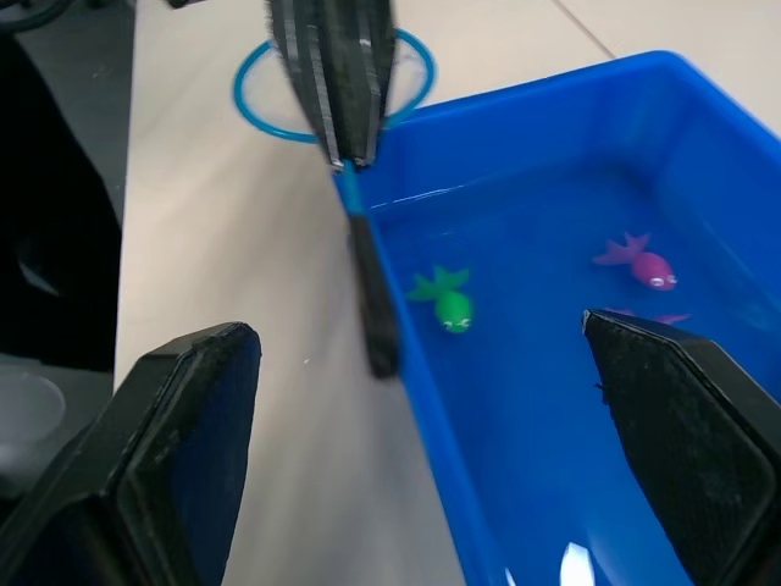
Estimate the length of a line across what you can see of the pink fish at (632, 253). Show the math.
Actual span ≈ 3.5 cm
Endpoints: (607, 242), (671, 270)
Span in pixels = √((671 − 607)² + (270 − 242)²) = 70 px
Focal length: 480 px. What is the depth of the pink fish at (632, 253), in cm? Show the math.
Distance = focal length × actual span ÷ span in pixels = 480 × 3.5 ÷ 70 = 24.0 cm
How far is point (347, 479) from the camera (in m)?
0.211
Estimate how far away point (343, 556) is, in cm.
19.4
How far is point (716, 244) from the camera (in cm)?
24.4
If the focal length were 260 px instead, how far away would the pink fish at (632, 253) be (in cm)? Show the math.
Distance = focal length × actual span ÷ span in pixels = 260 × 3.5 ÷ 70 = 13.0 cm
